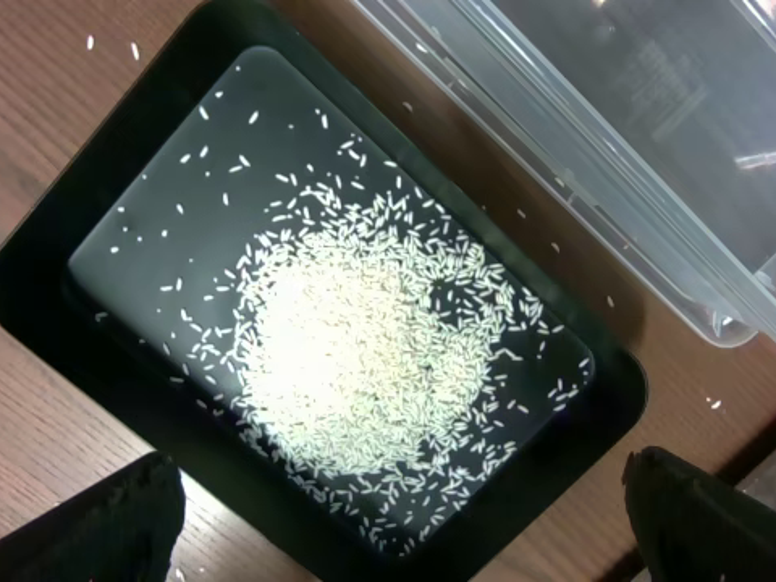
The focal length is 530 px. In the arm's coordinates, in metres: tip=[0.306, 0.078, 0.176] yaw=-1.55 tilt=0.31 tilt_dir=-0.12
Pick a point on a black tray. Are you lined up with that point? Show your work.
Black tray: at (31, 290)
Where the gripper would land: (382, 303)
Offset right in the picture: about -0.172 m
Offset up in the picture: about 0.008 m
Picture right, in the arm's axes = (cos(yaw), sin(yaw)) = (cos(-1.55), sin(-1.55)) = (0.021, -1.000)
Picture up, in the arm's axes = (-sin(yaw), cos(yaw)) = (1.000, 0.021)
Move = offset right * picture right + offset up * picture up = -0.172 * (0.021, -1.000) + 0.008 * (1.000, 0.021) = (0.004, 0.172) m
New position = tip + move = (0.306, 0.078) + (0.004, 0.172) = (0.310, 0.250) m
Distance to move = sqrt(0.004^2 + 0.172^2) = 0.172 m
Lined up (within 0.02 m)? 0.172 >= 0.02, so no
